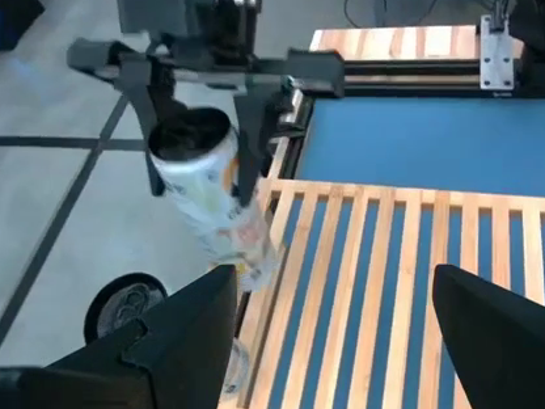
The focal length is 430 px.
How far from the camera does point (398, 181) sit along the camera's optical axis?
620mm

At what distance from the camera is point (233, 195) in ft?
0.949

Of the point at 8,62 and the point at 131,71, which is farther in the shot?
the point at 8,62

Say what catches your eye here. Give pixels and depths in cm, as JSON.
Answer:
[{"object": "tilted can", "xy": [201, 199], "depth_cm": 27.9}]

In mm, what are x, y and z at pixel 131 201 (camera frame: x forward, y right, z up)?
(1857, -602, 14)

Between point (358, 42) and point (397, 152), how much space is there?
28.2cm

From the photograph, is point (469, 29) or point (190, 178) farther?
point (469, 29)

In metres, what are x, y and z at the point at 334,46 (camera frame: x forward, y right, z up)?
(0.821, 0.122, 0.306)

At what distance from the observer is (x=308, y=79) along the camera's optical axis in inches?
9.96

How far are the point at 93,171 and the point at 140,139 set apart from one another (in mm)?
260

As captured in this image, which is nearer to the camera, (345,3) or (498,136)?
(498,136)

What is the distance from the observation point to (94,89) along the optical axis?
94.28 inches

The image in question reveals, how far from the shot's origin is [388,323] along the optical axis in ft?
1.258

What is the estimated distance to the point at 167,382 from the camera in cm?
6.4

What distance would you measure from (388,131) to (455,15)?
1582 mm

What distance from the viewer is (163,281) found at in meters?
1.596

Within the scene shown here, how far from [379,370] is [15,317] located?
1735 millimetres

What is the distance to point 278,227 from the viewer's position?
44.5 cm
